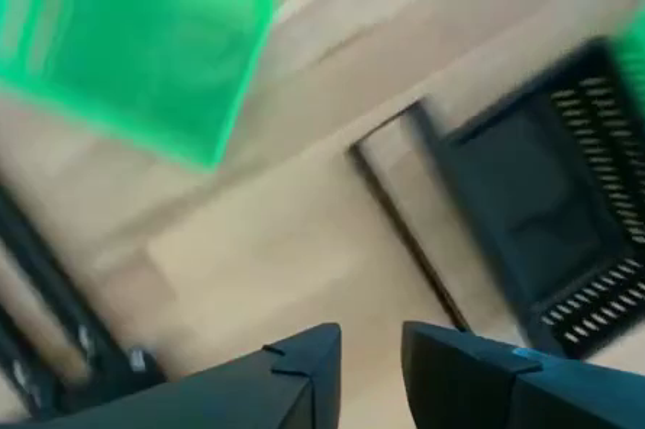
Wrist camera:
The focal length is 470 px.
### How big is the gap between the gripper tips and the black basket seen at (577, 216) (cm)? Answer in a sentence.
I'd put it at 29.5cm.

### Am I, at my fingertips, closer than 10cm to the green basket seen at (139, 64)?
no

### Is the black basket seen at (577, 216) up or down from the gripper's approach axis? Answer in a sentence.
The gripper should go down.

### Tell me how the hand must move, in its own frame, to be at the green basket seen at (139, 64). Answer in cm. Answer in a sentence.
Go 13.7cm left, 7.6cm up and 25.3cm forward.

